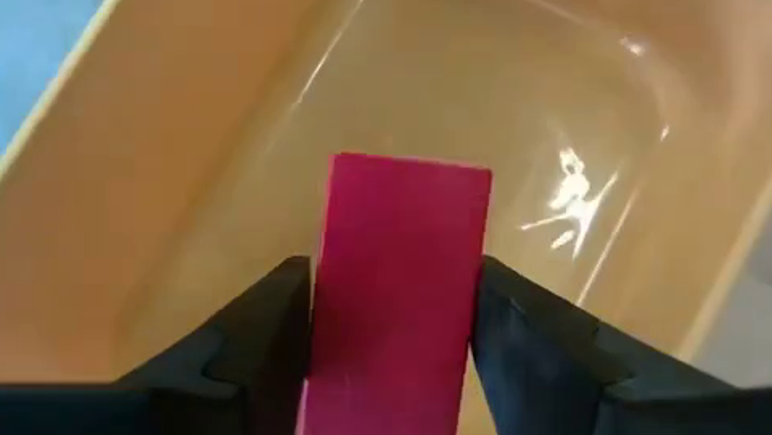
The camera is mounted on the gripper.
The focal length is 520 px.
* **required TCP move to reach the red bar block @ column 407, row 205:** Right by 0.1 centimetres, up by 2.1 centimetres and back by 1.0 centimetres
